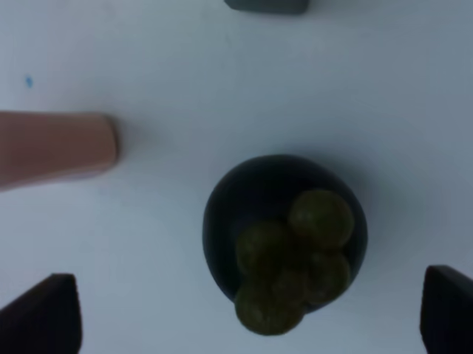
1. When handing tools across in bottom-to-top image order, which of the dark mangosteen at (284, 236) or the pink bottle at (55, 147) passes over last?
the pink bottle
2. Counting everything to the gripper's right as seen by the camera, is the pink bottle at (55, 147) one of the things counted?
no
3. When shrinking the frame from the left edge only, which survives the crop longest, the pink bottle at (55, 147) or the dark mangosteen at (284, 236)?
the dark mangosteen
